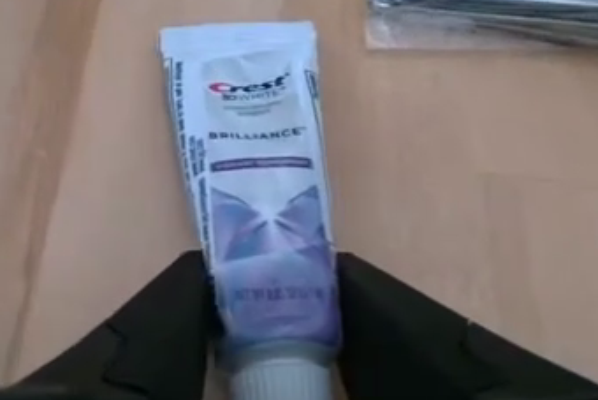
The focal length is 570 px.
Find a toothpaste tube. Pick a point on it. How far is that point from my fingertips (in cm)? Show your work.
Where the fingertips would meet: at (272, 282), depth ≈ 11.0 cm
Toothpaste tube: at (240, 66), depth ≈ 12.5 cm
Forward = object depth − fingertip depth = 12.5 − 11.0 = 1.5 cm
Right of the fingertips ≈ -0.6 cm
Down from the fingertips ≈ -4.5 cm
Total distance = √(forward² + right² + down²) = √(1.5² + (-0.6)² + (-4.5)²) = 4.8 cm
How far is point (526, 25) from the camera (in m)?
0.148
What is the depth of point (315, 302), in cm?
9.3
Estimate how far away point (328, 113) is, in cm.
13.7
